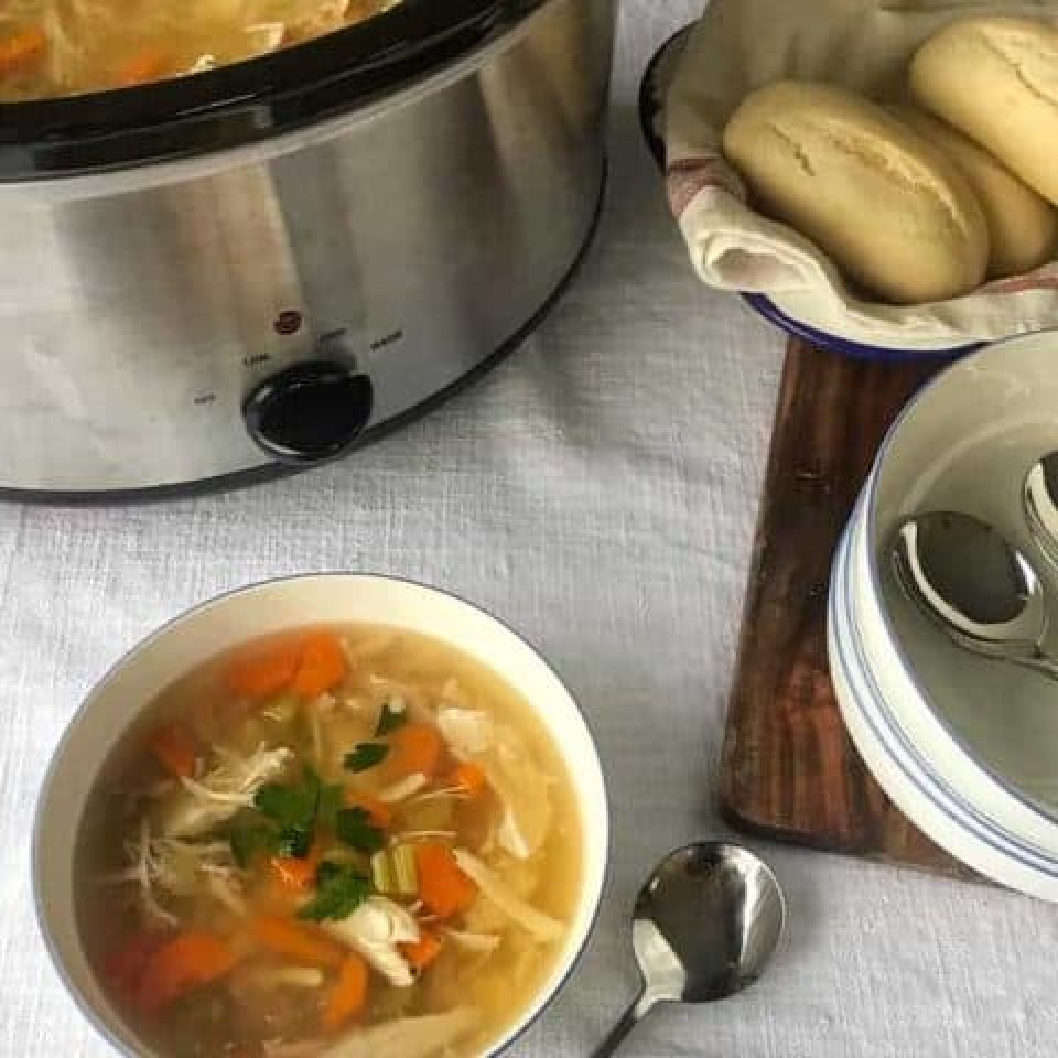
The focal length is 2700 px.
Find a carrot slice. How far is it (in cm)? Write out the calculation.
Position in the image: (184, 968)
Edges: (139, 995), (225, 944)
Size in the image = √((225 − 139)² + (995 − 944)²) = 100 px
True size ≈ 2.9 cm
Depth = focal length × true size ÷ size in the image = 2700 × 2.9 ÷ 100 = 78.3 cm
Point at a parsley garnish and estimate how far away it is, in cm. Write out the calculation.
Position in the image: (285, 818)
Edges: (232, 854), (340, 787)
Size in the image = √((340 − 232)² + (854 − 787)²) = 127 px
True size ≈ 3.8 cm
Depth = focal length × true size ÷ size in the image = 2700 × 3.8 ÷ 127 = 80.8 cm
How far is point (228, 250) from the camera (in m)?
0.815
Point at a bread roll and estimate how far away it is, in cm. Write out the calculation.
Position in the image: (860, 190)
Edges: (743, 102), (981, 281)
Size in the image = √((981 − 743)² + (281 − 102)²) = 298 px
True size ≈ 9.9 cm
Depth = focal length × true size ÷ size in the image = 2700 × 9.9 ÷ 298 = 89.7 cm
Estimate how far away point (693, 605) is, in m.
0.906
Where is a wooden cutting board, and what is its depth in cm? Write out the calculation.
Position in the image: (790, 624)
Edges: (807, 845), (821, 351)
Size in the image = √((821 − 807)² + (845 − 351)²) = 494 px
True size ≈ 16.1 cm
Depth = focal length × true size ÷ size in the image = 2700 × 16.1 ÷ 494 = 88.0 cm
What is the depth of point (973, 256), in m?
0.894
